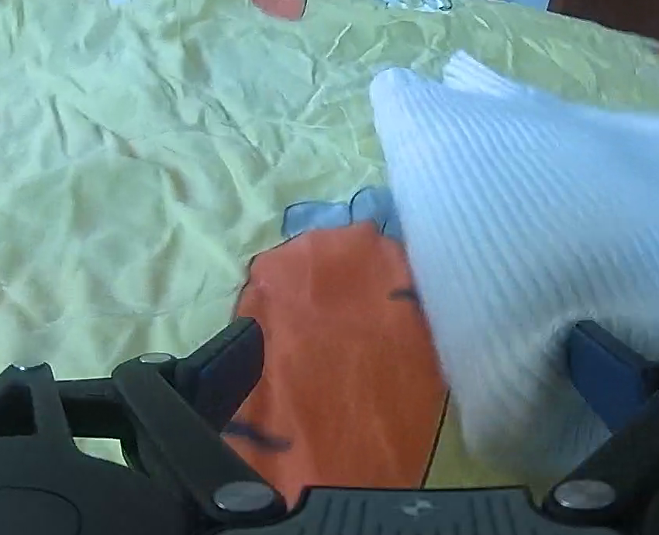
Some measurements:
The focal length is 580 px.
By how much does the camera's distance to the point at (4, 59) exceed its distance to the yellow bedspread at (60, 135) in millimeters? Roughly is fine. About 58 mm
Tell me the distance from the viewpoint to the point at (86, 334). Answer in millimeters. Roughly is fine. About 207 mm
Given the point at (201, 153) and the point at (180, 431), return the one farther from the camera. The point at (201, 153)
